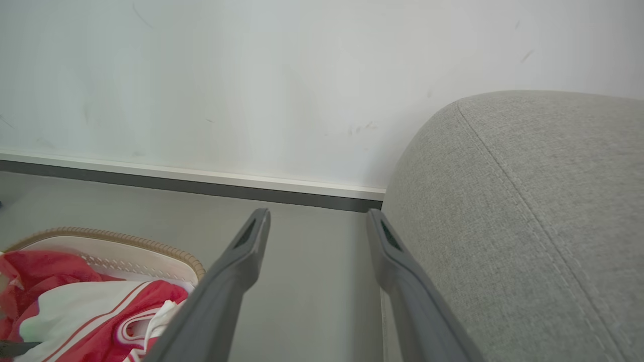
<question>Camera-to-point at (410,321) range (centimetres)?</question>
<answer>6.5 centimetres.</answer>
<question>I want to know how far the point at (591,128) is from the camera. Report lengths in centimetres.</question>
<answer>15.9 centimetres.</answer>
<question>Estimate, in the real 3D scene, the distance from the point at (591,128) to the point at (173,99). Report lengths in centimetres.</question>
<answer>55.8 centimetres.</answer>
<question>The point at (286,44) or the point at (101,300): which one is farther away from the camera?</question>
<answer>The point at (286,44).</answer>
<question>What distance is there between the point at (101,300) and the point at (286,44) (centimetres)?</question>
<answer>41.4 centimetres.</answer>
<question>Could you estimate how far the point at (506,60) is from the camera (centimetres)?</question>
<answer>33.8 centimetres.</answer>
